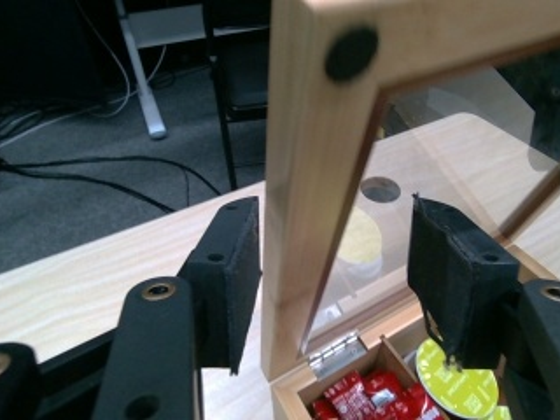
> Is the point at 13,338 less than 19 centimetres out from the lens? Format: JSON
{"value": false}
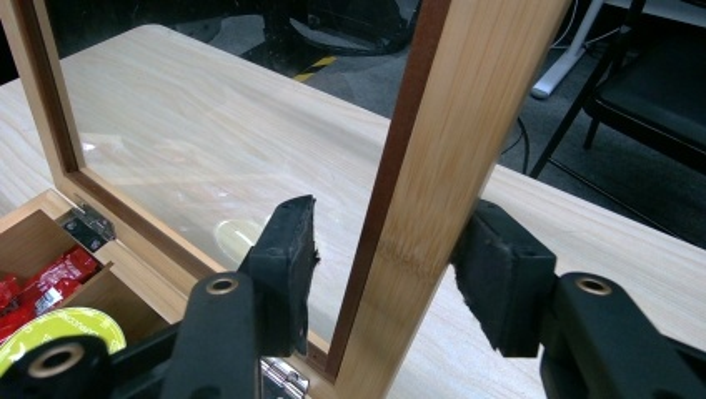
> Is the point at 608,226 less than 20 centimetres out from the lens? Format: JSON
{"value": false}
